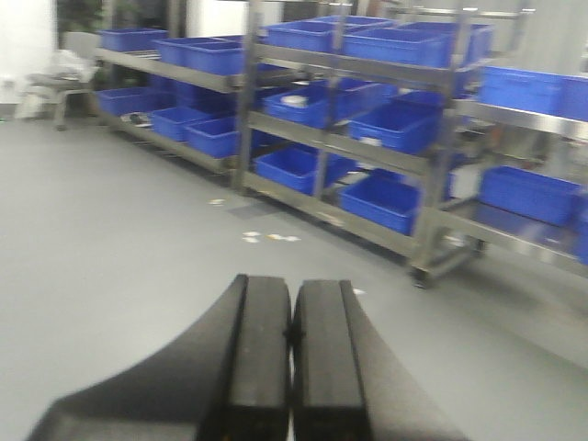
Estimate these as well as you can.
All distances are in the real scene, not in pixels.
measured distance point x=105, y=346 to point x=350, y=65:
5.2 ft
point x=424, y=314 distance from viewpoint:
6.2 ft
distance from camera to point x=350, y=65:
7.1 ft
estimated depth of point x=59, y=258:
6.7 ft
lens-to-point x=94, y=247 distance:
7.1 ft
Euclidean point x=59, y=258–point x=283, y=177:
4.0 ft
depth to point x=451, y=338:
5.8 ft
